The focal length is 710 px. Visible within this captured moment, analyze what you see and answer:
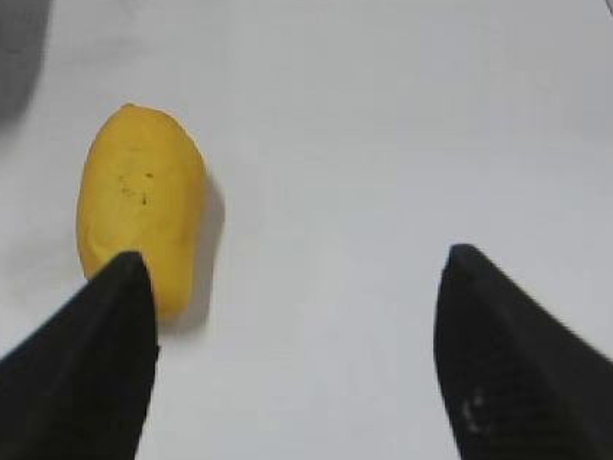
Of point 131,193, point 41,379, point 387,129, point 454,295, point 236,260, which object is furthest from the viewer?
point 387,129

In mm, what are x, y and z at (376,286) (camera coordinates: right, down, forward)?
(35, 28, 365)

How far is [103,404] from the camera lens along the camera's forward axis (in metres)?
0.097

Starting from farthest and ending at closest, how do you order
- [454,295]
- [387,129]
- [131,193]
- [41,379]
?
[387,129] → [131,193] → [454,295] → [41,379]

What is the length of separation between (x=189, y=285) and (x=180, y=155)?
0.063 metres

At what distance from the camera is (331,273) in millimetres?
369

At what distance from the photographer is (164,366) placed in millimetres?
342

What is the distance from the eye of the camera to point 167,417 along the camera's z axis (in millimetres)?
330

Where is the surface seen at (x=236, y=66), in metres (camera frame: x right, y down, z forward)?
(-0.044, -0.103, 0.442)

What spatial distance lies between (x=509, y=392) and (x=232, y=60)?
0.383m

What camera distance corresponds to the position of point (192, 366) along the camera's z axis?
1.123 ft

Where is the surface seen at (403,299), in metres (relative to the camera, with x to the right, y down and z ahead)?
(0.049, 0.035, 0.362)

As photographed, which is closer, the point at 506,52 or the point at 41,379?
the point at 41,379

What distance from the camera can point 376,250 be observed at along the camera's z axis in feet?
1.234

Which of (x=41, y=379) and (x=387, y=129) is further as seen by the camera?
(x=387, y=129)

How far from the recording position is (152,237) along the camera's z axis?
0.322 meters

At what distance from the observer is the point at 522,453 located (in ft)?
0.282

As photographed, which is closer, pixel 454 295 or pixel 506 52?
pixel 454 295

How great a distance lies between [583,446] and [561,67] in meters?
0.420

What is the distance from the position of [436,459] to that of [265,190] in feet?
0.527

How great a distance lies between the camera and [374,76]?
17.33 inches

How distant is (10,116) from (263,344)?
20.7 centimetres
